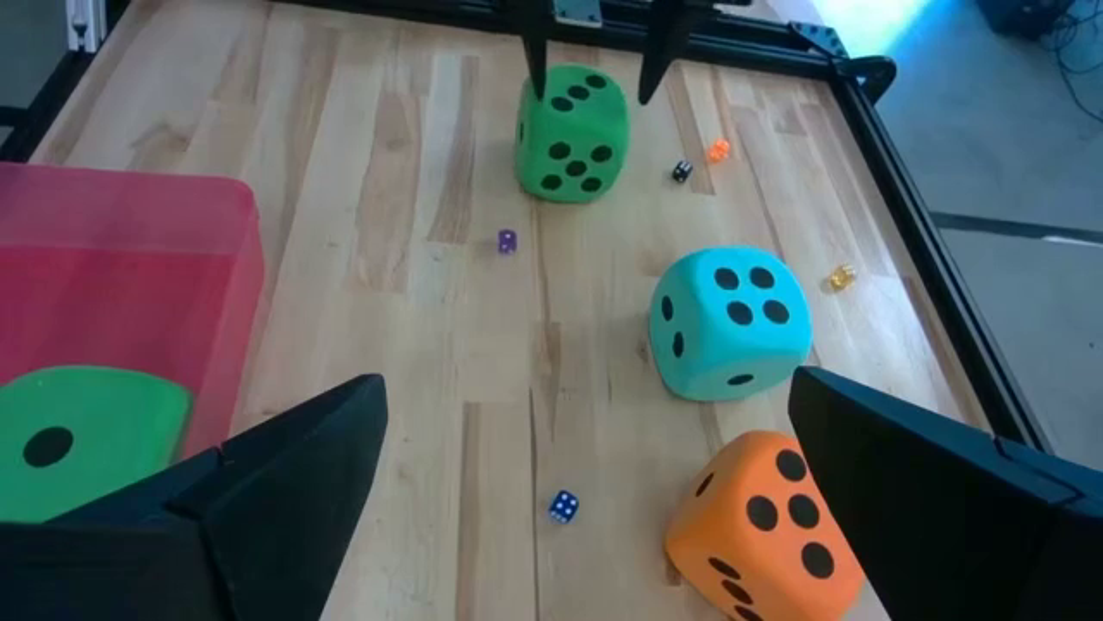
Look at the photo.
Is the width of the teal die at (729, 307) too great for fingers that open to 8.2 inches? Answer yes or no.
no
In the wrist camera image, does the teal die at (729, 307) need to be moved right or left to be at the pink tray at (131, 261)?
left
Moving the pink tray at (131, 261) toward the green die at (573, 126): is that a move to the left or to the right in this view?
right
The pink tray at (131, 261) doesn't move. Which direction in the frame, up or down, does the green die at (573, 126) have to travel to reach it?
down
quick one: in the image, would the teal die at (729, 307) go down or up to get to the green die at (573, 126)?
up
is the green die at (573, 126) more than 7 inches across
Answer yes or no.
no
